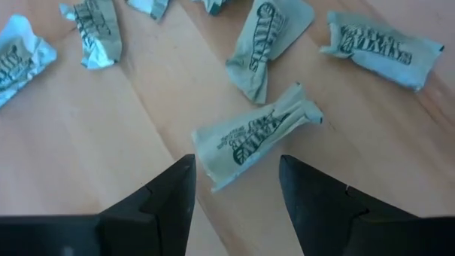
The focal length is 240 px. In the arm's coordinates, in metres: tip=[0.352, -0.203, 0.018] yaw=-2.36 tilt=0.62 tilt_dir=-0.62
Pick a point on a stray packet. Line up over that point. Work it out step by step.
Stray packet: at (397, 55)
Going straight down, the gripper lands at: (238, 165)
Error right in the picture: about 0.066 m
Error up in the picture: about 0.043 m
Picture right, in the arm's axes = (cos(yaw), sin(yaw)) = (cos(-2.36), sin(-2.36)) = (-0.710, -0.704)
Picture up, in the arm's axes = (-sin(yaw), cos(yaw)) = (0.704, -0.710)
Move = error right * picture right + error up * picture up = 0.066 * (-0.710, -0.704) + 0.043 * (0.704, -0.710) = (-0.017, -0.077) m
Goal = tip + move = (0.352, -0.203) + (-0.017, -0.077) = (0.335, -0.280) m
Length of the move = sqrt((-0.017)^2 + (-0.077)^2) = 0.079 m
Lined up before the move (within 0.02 m)? 0.079 >= 0.02, so no
